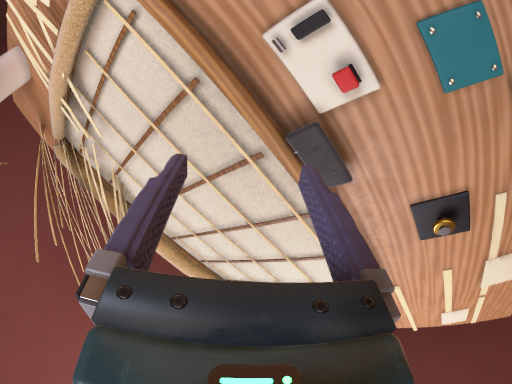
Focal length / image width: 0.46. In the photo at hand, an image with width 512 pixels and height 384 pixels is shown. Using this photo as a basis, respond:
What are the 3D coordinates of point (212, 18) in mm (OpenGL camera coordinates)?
(-62, 245, -271)

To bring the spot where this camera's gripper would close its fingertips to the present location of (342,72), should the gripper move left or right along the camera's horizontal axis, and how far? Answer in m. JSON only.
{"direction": "right", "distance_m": 0.112}

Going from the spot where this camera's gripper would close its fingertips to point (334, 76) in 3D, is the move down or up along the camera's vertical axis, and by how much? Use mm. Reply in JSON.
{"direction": "up", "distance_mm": 125}

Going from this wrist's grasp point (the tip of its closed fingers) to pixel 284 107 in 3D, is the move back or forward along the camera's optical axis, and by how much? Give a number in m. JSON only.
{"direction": "forward", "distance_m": 0.178}

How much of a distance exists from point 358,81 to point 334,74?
33 millimetres

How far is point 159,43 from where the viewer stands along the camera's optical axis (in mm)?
306

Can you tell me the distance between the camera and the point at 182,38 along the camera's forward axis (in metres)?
0.27

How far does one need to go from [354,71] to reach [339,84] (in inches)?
1.04

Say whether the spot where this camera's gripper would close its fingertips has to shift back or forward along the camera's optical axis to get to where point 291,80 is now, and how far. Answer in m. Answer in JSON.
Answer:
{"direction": "forward", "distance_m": 0.141}

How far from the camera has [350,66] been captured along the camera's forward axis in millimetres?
246

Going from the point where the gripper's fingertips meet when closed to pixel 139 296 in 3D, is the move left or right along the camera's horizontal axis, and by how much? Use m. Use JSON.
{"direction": "left", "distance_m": 0.022}

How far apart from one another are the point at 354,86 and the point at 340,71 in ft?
0.08

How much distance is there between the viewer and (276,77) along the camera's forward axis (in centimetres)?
31.3

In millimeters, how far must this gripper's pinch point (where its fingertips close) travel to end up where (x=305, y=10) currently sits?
216

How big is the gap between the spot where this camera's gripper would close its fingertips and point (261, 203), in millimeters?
351

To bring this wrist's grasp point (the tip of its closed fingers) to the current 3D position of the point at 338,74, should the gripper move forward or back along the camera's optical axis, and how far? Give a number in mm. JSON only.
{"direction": "forward", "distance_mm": 84}

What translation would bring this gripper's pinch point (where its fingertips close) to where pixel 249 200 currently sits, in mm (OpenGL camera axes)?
(-6, -34, -356)

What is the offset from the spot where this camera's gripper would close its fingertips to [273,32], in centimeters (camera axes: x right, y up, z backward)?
(3.0, 18.7, -8.7)

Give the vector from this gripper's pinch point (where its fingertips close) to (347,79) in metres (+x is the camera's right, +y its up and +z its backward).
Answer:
(0.119, 0.120, -0.084)

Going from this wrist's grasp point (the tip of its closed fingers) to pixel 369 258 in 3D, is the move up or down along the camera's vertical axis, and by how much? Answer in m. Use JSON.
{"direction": "down", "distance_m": 0.043}
